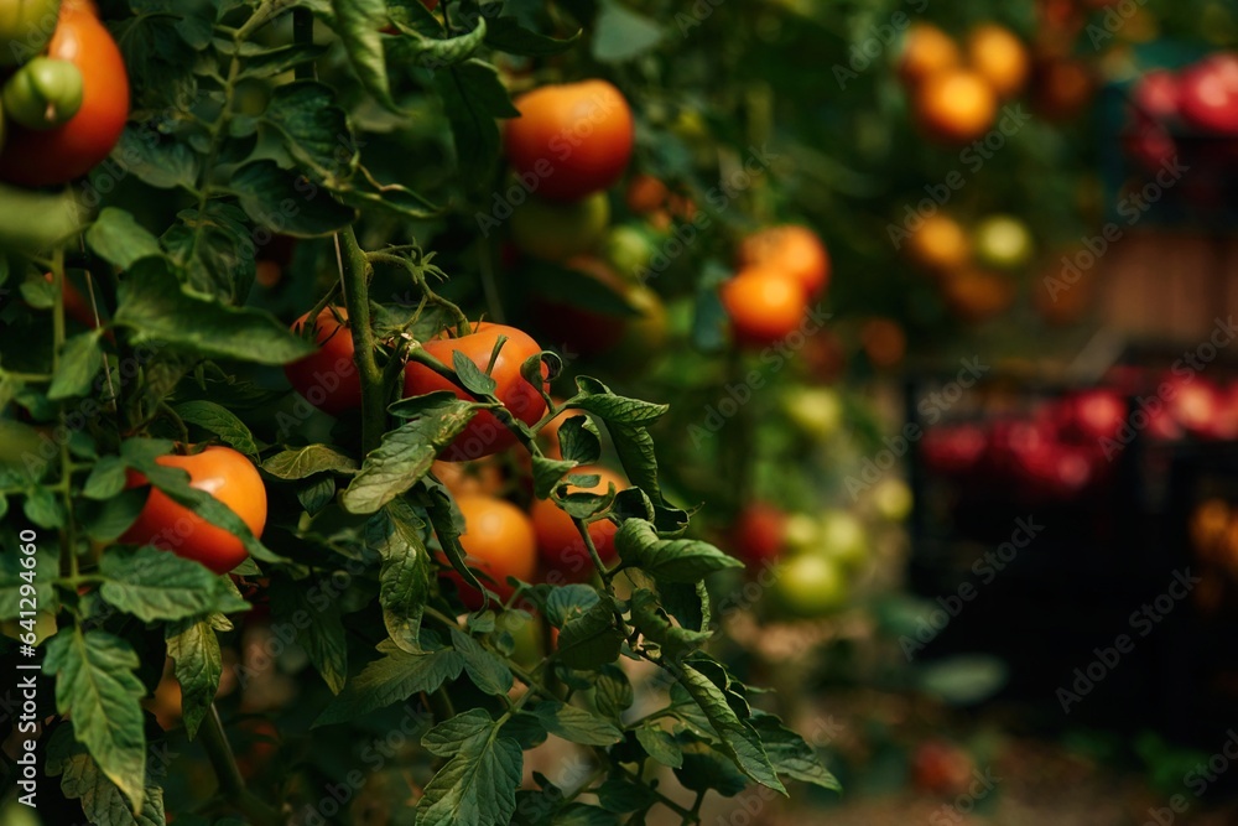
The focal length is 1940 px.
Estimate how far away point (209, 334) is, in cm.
80.1
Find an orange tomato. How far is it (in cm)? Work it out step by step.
Position in the image: (504, 389)
Edge pixels: (478, 322), (493, 452)
Size in the image = √((493 − 478)² + (452 − 322)²) = 131 px
Real size ≈ 6.4 cm
Depth = focal length × real size ÷ size in the image = 1940 × 6.4 ÷ 131 = 94.8 cm
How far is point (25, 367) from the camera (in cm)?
82.4
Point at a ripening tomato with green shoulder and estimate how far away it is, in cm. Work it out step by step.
Position in the image: (190, 524)
Edge pixels: (126, 544), (261, 479)
Size in the image = √((261 − 126)² + (544 − 479)²) = 150 px
Real size ≈ 6.6 cm
Depth = focal length × real size ÷ size in the image = 1940 × 6.6 ÷ 150 = 85.4 cm
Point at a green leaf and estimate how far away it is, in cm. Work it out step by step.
Position in the image: (199, 321)
Edge pixels: (120, 294), (303, 356)
Size in the image = √((303 − 120)² + (356 − 294)²) = 193 px
Real size ≈ 8.0 cm
Depth = focal length × real size ÷ size in the image = 1940 × 8.0 ÷ 193 = 80.4 cm
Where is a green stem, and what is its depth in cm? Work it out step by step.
Position in the image: (363, 336)
Edge pixels: (348, 227), (378, 445)
Size in the image = √((378 − 348)² + (445 − 227)²) = 220 px
Real size ≈ 10.3 cm
Depth = focal length × real size ÷ size in the image = 1940 × 10.3 ÷ 220 = 90.8 cm
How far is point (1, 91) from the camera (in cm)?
83.0
